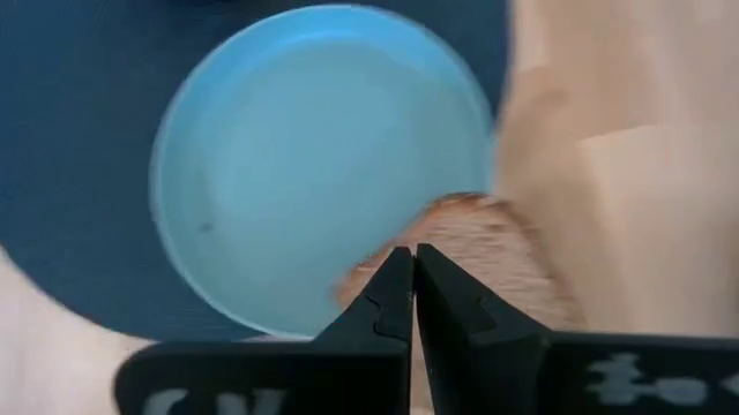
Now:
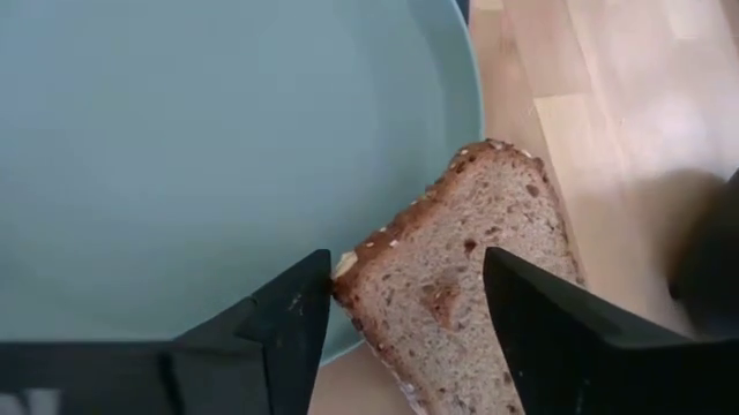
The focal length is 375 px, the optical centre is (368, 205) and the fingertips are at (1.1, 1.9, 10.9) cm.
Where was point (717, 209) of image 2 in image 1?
out of view
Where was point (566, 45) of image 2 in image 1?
[628, 85]
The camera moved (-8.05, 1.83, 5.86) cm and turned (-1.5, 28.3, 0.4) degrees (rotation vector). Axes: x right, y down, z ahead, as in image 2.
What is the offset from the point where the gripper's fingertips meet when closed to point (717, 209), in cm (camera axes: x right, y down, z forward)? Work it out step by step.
Same point in image 1: out of view, so can't triangulate
Estimated depth ≈ 20.3 cm
Right of the camera ≈ 19.1 cm
Down from the camera ≈ 0.2 cm
From the fingertips = (right, down, depth) - fingertips = (19.1, 0.2, 20.3) - (1.1, 1.9, 10.9) = (18.0, -1.7, 9.4) cm
Is that point where the fingertips would close? no
